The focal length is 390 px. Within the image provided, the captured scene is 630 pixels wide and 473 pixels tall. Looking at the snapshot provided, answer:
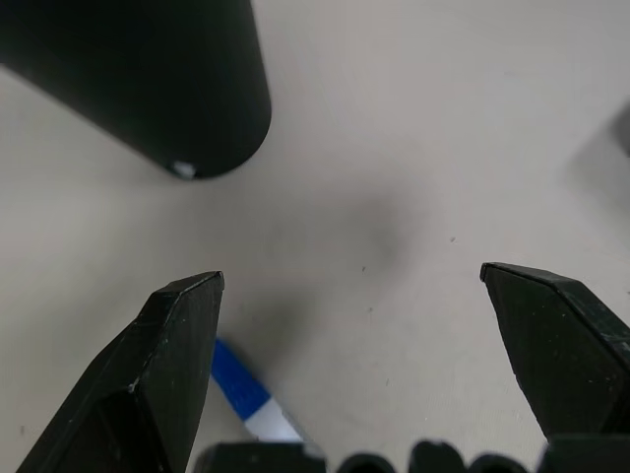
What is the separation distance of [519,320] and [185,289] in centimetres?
7.4

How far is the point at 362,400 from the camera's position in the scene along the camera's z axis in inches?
5.84

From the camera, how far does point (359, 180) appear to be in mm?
163

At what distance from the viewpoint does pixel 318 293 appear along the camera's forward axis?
0.512ft

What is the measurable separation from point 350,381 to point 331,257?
0.049 meters

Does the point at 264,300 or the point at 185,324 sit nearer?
the point at 185,324

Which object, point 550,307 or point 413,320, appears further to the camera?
point 413,320

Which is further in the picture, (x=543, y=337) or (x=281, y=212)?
(x=281, y=212)

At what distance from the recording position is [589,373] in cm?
6.5

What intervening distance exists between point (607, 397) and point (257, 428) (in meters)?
0.116

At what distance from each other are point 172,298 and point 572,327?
74mm

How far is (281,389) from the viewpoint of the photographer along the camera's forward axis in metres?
0.150

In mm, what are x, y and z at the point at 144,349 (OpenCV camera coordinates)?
(-28, 18, 64)

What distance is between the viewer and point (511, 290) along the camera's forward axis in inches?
3.57

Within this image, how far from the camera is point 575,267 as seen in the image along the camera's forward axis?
0.504 feet

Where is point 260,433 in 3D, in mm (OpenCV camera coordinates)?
(-20, 72, 143)

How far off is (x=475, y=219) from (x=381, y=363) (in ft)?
0.226

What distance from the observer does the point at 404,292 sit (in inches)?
6.06

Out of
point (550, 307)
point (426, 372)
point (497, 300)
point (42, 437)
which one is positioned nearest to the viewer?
point (42, 437)

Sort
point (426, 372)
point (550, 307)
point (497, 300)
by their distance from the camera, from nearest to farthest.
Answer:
point (550, 307) → point (497, 300) → point (426, 372)

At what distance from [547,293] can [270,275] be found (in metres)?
0.104

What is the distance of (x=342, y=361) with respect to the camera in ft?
0.496

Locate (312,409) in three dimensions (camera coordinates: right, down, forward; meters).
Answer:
(-0.001, 0.066, 0.149)
